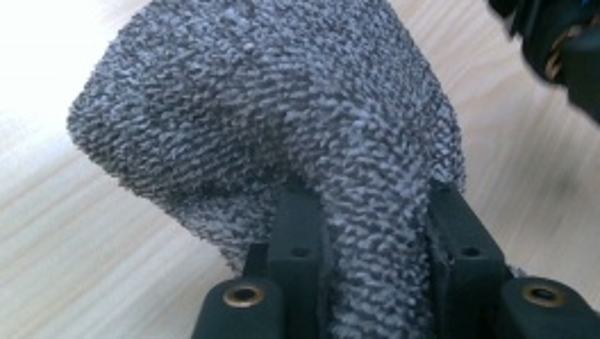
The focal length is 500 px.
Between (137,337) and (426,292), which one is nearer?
(426,292)

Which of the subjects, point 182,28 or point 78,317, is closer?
point 182,28

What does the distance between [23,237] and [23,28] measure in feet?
0.419

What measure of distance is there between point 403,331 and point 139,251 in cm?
14.7

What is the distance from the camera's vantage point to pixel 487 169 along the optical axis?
9.40 inches

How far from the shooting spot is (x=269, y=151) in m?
0.097

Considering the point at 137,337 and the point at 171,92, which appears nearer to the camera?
the point at 171,92

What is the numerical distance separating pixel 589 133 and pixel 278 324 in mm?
256

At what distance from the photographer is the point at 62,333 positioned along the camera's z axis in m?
0.177

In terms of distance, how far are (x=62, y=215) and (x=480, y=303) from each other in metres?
0.182

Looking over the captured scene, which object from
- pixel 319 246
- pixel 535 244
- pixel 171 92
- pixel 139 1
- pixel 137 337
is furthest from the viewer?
pixel 139 1

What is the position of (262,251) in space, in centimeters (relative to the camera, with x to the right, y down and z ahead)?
(-0.7, 1.5, 8.9)

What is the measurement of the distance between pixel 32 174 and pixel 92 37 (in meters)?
0.089

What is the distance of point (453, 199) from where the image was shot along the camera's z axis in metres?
0.091

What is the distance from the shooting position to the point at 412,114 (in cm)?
9.9

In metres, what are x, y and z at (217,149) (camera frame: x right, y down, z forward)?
(-0.016, -0.004, 0.099)

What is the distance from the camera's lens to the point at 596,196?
235 mm

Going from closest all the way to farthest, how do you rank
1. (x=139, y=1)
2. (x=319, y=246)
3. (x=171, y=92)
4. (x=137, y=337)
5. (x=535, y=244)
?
(x=319, y=246)
(x=171, y=92)
(x=137, y=337)
(x=535, y=244)
(x=139, y=1)

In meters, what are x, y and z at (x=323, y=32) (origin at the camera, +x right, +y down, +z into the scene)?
(0.005, -0.027, 0.098)

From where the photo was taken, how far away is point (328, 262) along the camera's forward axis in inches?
3.15

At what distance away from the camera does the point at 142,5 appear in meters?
0.287

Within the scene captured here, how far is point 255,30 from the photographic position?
9.6 centimetres
